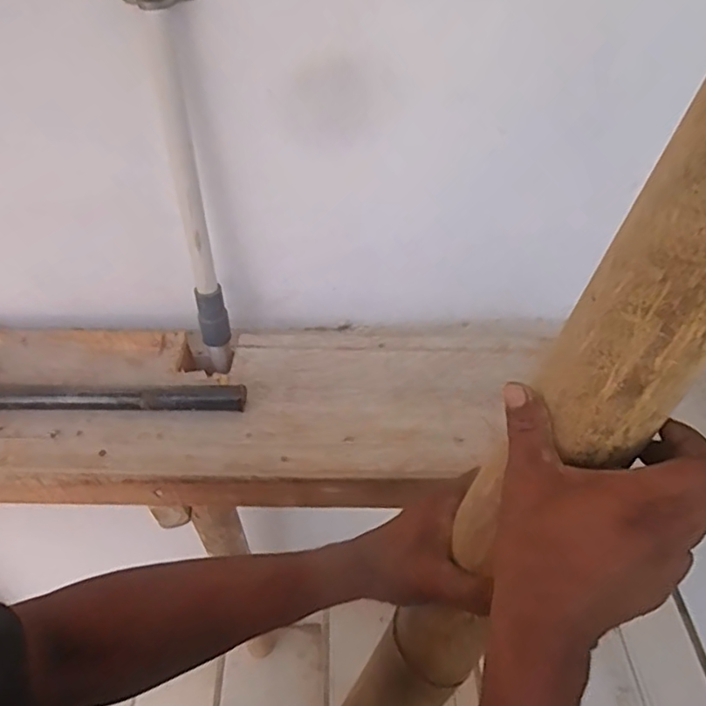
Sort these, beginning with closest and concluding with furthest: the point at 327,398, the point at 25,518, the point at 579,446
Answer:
the point at 579,446 < the point at 327,398 < the point at 25,518

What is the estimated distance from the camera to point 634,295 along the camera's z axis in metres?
0.286

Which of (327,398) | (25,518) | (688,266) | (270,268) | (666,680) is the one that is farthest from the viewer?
(25,518)

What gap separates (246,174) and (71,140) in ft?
0.629

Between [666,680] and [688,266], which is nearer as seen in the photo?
[688,266]

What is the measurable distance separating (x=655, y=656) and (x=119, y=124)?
3.553 feet

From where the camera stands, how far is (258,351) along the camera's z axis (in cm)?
64.0

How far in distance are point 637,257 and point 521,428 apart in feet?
0.368

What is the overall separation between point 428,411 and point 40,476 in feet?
1.256

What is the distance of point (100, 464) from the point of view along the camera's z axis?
54.1 cm

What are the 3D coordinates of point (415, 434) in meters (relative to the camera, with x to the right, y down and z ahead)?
(0.061, 0.079, 0.570)

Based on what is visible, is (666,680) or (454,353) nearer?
(454,353)

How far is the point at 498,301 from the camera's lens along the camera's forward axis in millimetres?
703

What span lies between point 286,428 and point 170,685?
3.483 feet

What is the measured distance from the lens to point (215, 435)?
1.850 ft

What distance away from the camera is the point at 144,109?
54.7 cm

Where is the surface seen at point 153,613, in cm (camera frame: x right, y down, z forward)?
(-13.9, 17.9, 40.0)

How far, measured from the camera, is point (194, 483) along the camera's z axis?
1.814ft

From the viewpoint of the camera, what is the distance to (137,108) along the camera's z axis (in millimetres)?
548

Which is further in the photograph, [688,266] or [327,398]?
[327,398]

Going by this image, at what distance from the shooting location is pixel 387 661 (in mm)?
499

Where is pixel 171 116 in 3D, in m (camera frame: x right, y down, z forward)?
(-0.184, -0.239, 0.546)

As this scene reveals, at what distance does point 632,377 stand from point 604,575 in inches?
3.89
